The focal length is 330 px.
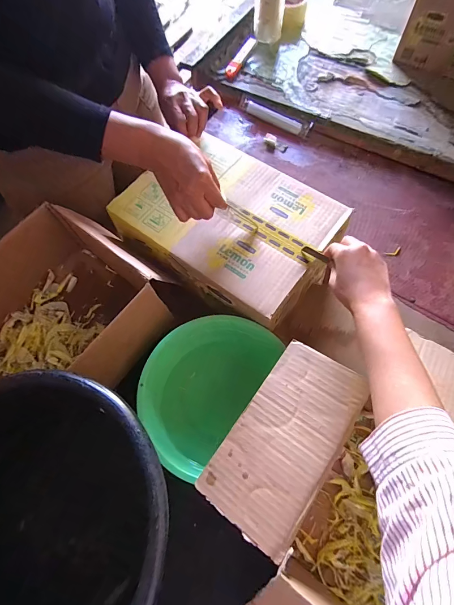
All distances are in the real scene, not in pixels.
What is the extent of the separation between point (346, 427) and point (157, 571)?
0.249 metres

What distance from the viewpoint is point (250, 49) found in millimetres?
875

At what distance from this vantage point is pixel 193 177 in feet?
1.395

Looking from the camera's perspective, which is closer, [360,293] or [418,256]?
[360,293]

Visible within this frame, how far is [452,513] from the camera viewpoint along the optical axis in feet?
0.721

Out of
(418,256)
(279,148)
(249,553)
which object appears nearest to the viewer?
(249,553)

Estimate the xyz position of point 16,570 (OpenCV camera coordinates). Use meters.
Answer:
(-0.232, 0.295, 0.355)

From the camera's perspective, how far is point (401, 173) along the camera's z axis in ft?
2.338

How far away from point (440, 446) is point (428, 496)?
3.9 cm

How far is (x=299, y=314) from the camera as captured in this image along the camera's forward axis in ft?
1.968

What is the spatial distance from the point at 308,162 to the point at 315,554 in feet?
2.412

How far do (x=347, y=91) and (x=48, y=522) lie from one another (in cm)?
100.8

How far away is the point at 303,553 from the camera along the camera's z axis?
1.447ft

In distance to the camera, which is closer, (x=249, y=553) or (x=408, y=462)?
(x=408, y=462)

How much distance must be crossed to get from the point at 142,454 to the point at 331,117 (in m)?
0.796

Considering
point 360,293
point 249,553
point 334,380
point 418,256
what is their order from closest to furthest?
point 360,293 < point 334,380 < point 249,553 < point 418,256

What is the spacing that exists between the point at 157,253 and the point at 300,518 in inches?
16.67

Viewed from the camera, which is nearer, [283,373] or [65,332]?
[283,373]

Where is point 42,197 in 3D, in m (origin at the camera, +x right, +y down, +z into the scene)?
(-0.360, -0.206, 0.636)

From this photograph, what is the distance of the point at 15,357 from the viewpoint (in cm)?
53.2

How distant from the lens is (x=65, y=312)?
0.592 metres

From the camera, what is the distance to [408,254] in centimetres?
64.0

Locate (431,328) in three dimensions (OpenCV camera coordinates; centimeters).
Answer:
(35.8, 4.6, 57.5)
